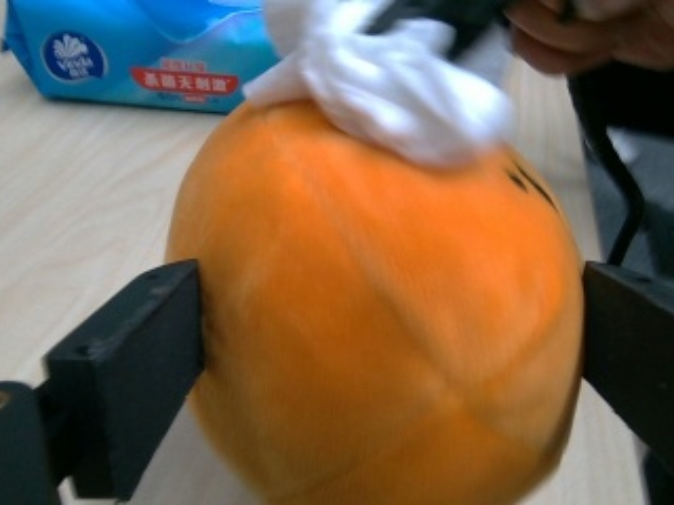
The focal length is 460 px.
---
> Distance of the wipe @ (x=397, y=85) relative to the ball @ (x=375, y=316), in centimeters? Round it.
4
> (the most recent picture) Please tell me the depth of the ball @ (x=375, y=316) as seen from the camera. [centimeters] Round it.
7
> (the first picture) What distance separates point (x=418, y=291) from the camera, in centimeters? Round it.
8
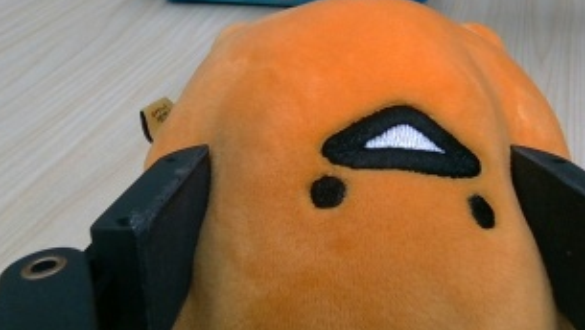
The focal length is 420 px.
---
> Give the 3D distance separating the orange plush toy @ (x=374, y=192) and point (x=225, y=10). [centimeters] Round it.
27
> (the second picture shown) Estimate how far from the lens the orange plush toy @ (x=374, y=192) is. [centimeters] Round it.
7
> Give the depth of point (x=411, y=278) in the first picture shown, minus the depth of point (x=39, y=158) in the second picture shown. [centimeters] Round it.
-14
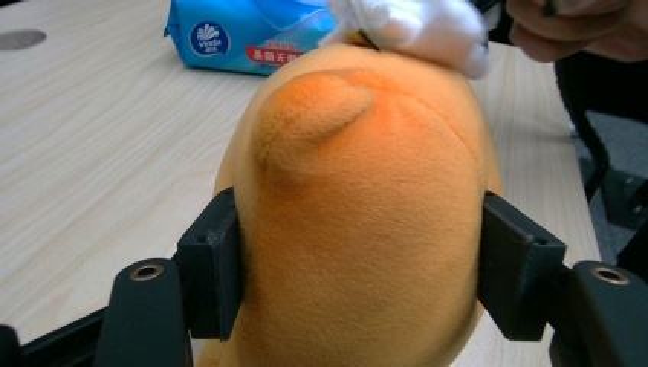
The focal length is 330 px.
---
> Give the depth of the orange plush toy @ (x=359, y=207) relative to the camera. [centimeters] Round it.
7
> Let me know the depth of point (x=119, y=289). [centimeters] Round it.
6
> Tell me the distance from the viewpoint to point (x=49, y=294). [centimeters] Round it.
16
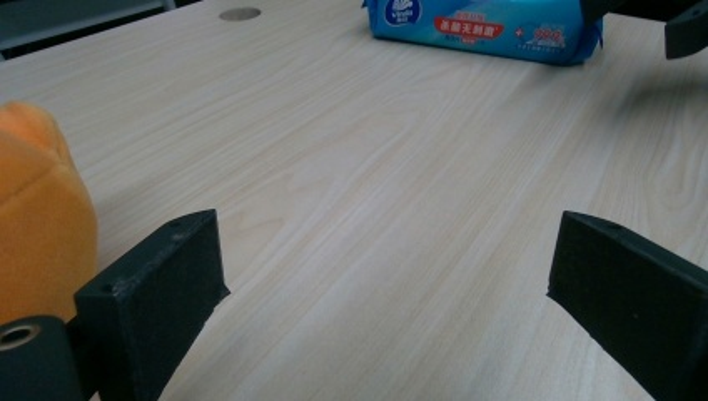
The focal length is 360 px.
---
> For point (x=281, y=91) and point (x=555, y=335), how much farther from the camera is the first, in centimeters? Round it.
15
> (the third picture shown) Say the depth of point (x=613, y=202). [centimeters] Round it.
107
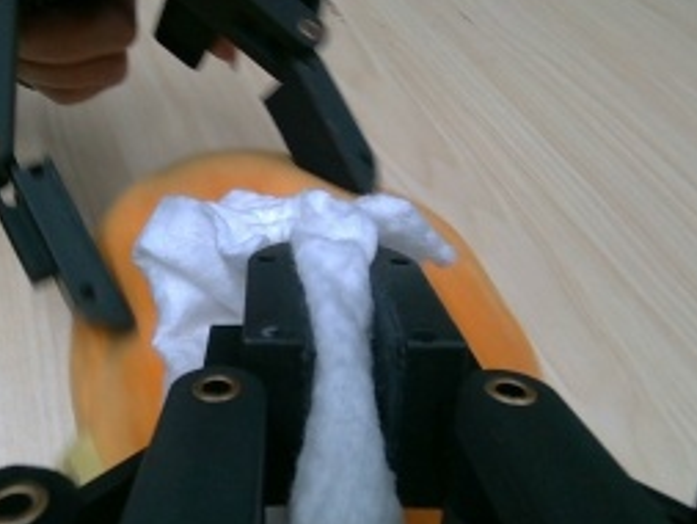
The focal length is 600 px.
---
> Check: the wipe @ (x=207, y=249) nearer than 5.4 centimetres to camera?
No
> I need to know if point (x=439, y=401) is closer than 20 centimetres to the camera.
Yes
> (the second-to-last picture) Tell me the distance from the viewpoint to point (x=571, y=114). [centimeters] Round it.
26
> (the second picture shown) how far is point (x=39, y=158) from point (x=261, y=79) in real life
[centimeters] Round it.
18
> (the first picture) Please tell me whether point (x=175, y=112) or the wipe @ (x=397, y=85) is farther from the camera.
point (x=175, y=112)
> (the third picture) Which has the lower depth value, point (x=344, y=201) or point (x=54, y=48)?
point (x=344, y=201)
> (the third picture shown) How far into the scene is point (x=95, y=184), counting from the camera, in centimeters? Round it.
20
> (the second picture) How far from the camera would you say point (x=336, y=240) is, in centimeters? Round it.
7
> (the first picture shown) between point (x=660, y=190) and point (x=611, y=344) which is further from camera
point (x=660, y=190)
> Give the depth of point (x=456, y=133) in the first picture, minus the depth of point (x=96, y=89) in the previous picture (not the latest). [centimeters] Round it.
-22
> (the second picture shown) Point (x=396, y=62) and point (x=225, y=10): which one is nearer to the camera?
point (x=396, y=62)
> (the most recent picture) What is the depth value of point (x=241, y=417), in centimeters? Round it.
6
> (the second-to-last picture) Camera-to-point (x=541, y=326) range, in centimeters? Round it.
15
